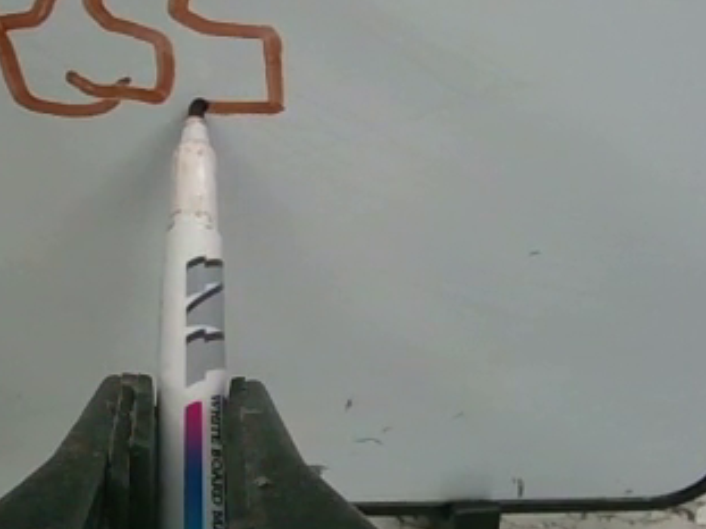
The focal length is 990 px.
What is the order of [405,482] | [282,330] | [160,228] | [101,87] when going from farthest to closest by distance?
1. [405,482]
2. [282,330]
3. [160,228]
4. [101,87]

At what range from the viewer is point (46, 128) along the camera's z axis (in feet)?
0.596

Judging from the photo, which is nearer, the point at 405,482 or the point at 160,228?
the point at 160,228

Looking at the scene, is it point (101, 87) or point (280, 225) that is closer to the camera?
point (101, 87)

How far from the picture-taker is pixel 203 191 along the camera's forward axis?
16.6 cm

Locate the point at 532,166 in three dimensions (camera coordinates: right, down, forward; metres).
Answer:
(0.035, -0.019, 0.201)

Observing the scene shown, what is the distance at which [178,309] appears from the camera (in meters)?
0.148

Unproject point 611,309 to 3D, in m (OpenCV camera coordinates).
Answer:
(0.057, 0.010, 0.229)

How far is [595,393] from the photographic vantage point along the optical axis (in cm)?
24.8

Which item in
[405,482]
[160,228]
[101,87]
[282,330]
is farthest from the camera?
[405,482]

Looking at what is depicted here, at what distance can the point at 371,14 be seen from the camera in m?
0.175

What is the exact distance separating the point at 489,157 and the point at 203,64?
0.196ft

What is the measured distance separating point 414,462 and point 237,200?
9.6 centimetres

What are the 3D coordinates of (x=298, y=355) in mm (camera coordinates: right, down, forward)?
(-13, 21, 229)

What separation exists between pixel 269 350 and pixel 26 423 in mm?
64

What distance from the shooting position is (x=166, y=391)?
0.457 ft

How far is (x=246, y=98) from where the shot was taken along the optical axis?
0.183m

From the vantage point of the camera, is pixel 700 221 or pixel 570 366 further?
pixel 570 366

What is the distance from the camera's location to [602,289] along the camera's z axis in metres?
0.225

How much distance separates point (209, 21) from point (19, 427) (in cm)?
11.9

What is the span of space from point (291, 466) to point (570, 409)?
0.159 meters

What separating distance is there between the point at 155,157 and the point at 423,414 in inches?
3.88

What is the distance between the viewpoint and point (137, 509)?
0.098 meters
